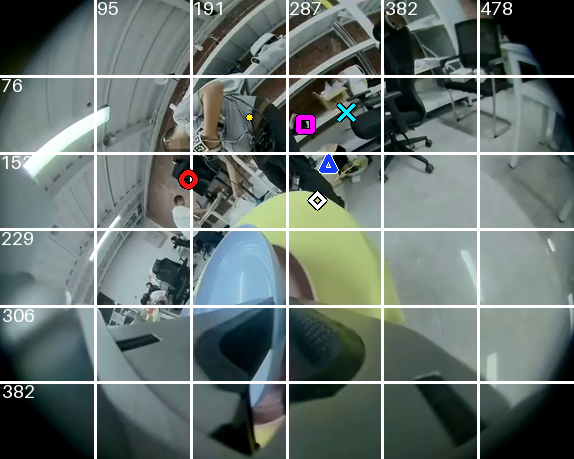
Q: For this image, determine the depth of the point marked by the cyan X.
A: 1.34 metres.
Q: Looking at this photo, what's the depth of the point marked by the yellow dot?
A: 0.64 metres.
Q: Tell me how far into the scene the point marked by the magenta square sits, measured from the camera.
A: 1.20 metres.
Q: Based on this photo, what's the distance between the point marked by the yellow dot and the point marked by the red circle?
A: 1.97 metres.
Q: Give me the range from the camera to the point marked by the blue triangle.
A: 1.38 metres.
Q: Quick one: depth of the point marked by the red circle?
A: 1.96 metres.
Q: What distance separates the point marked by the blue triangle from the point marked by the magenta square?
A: 0.50 metres.
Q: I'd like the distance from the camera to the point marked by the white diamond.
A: 0.24 metres.
